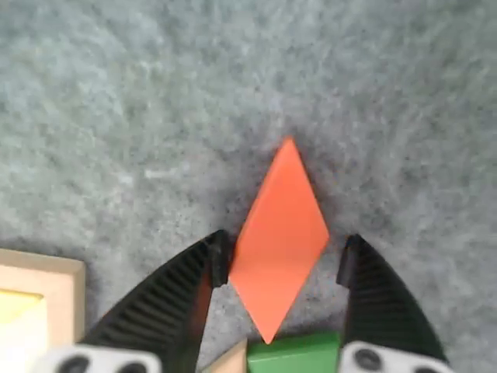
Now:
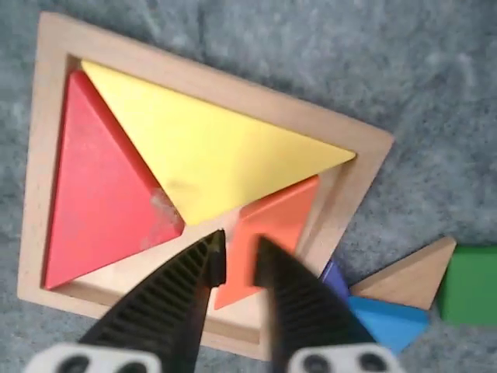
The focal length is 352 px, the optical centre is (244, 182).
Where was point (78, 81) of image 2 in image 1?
out of view
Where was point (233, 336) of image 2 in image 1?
out of view
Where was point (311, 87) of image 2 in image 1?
[15, 227]
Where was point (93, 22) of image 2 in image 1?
out of view
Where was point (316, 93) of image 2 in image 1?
[23, 231]
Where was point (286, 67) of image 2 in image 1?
out of view
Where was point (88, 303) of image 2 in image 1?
out of view
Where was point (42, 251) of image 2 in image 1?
out of view
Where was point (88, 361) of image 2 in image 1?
on the gripper
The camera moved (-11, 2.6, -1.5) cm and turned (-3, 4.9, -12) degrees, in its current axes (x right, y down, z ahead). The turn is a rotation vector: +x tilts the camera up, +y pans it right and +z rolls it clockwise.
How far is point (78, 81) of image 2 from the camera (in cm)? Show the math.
In image 1: out of view, so can't triangulate
Estimated depth ~ 12.0 cm
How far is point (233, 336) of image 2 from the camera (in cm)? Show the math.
In image 1: out of view, so can't triangulate
Estimated depth ~ 16.8 cm
